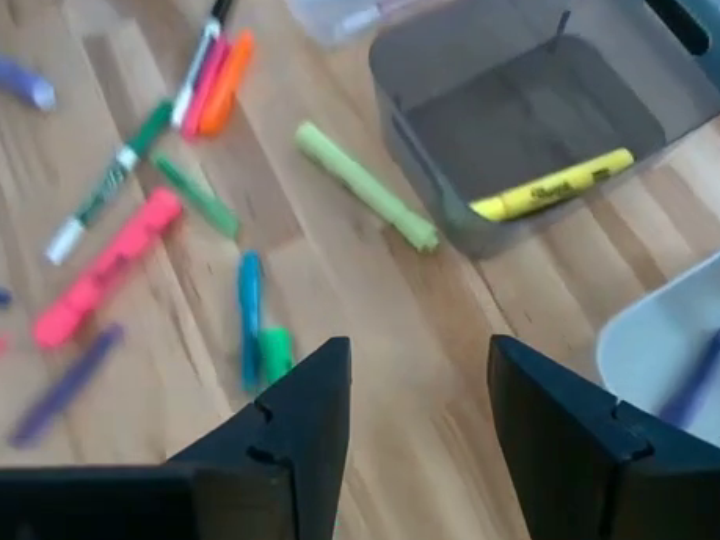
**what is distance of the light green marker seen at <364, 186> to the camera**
Roughly 33.7 centimetres

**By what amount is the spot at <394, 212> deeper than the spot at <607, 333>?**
Roughly 9.5 centimetres

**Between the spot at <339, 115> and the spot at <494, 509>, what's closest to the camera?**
The spot at <494, 509>

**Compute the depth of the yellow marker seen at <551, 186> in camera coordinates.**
Roughly 32.2 centimetres

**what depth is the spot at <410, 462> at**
Roughly 29.6 centimetres

